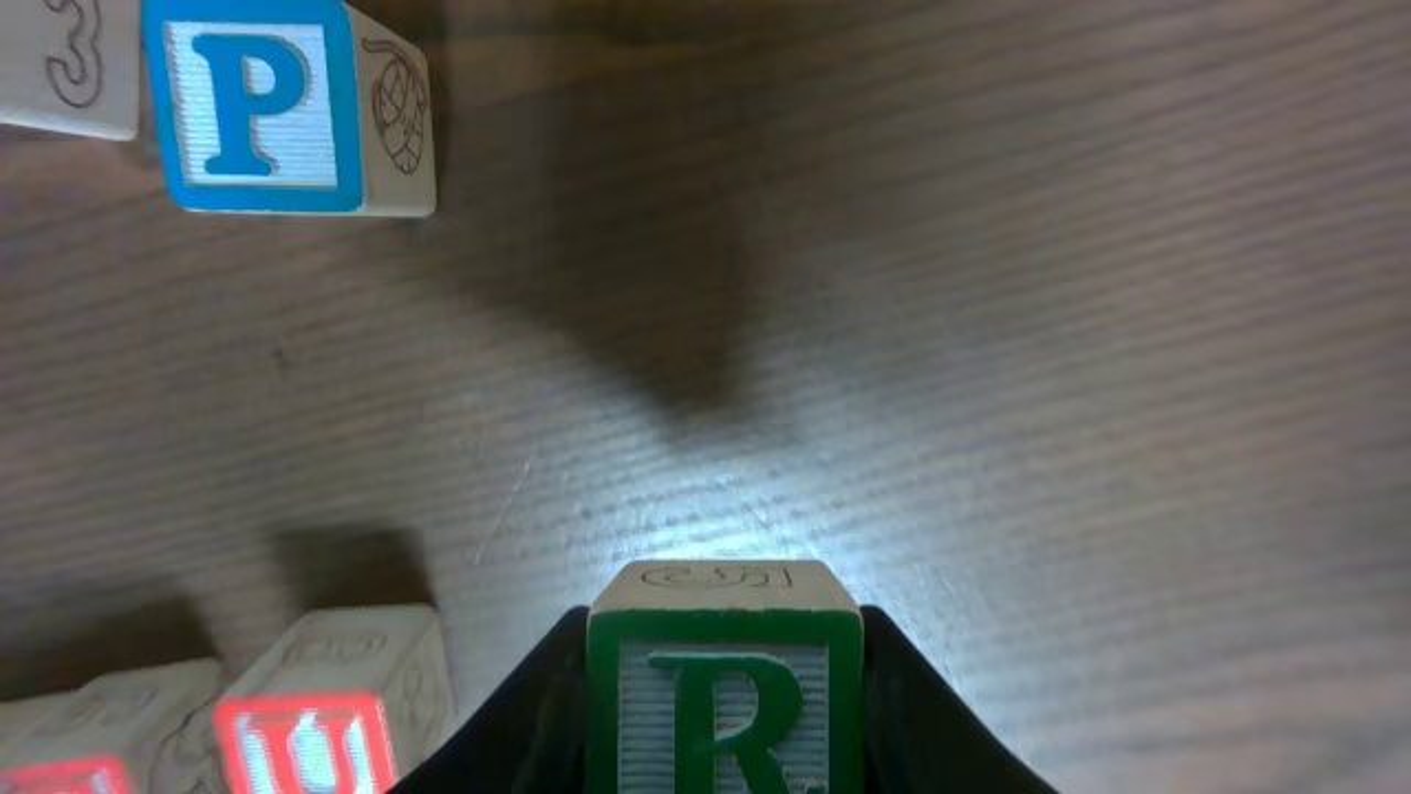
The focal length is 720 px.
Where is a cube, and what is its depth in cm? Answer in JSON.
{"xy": [722, 638], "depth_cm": 7.4}
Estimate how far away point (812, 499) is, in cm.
15.0
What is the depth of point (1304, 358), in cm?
14.4
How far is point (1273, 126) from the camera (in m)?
0.13
